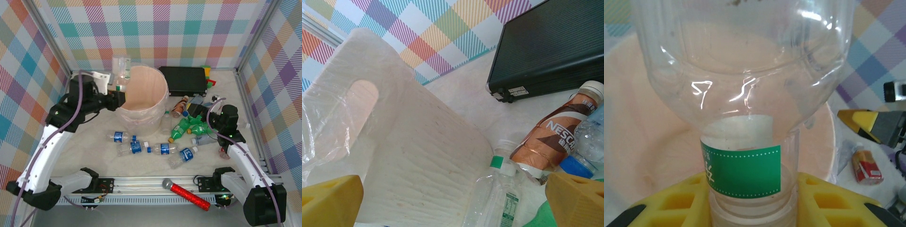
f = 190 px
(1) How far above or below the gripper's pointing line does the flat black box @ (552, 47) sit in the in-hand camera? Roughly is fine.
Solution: Up: 37 mm.
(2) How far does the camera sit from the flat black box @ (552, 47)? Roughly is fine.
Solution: 299 mm.
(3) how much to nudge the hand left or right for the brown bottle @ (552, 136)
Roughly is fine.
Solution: Right: 127 mm.
